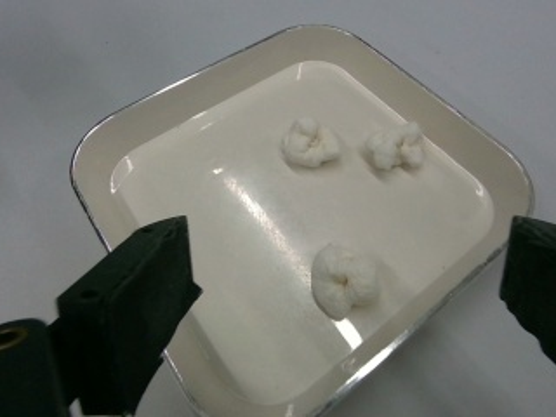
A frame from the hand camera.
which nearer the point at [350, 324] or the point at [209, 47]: the point at [350, 324]
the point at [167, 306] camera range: 3.4 inches
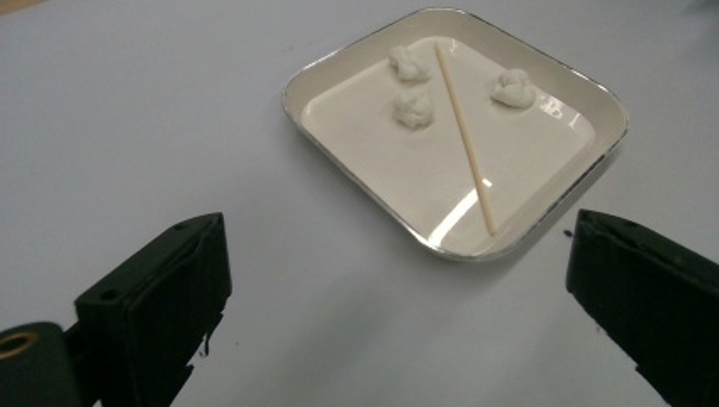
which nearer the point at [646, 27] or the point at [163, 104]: the point at [163, 104]
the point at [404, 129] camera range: 8.4 inches
